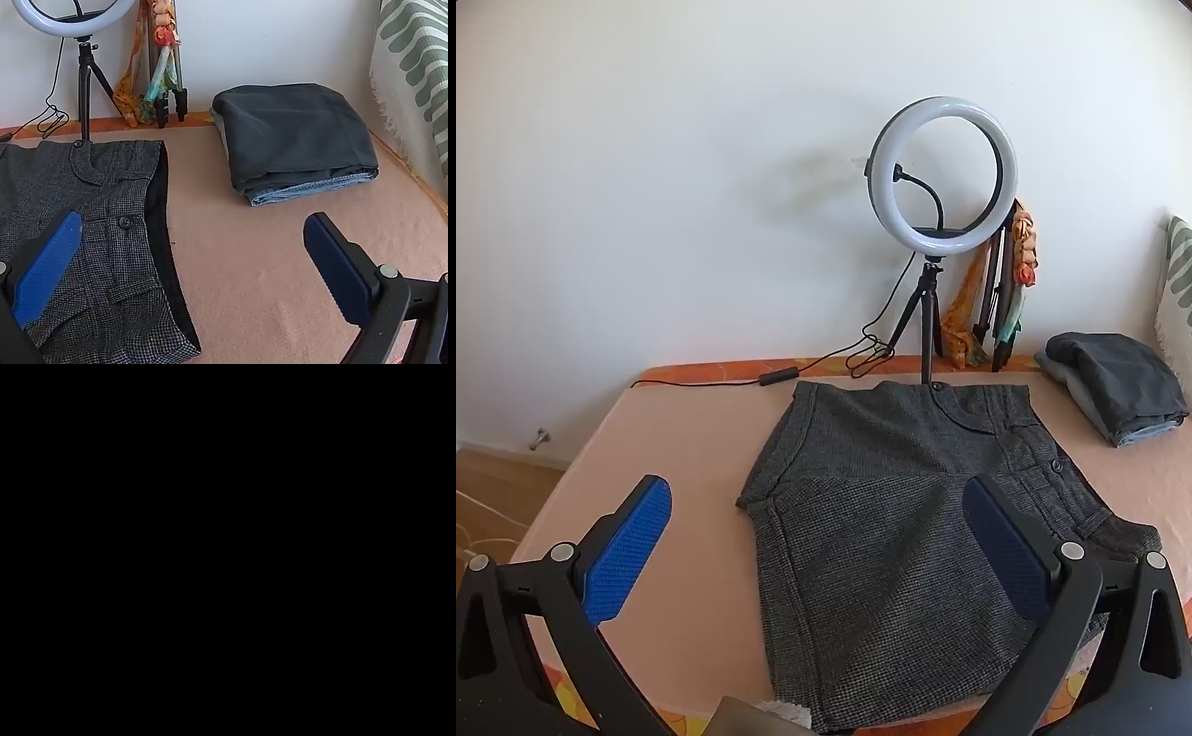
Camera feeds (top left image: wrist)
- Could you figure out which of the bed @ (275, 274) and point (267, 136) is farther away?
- point (267, 136)
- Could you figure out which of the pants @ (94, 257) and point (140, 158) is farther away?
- point (140, 158)
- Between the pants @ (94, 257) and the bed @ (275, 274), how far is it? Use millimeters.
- ~203 mm
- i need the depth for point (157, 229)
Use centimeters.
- ~32.0 cm
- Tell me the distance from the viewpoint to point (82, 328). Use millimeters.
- ~202 mm
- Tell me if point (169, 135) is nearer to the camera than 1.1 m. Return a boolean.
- true
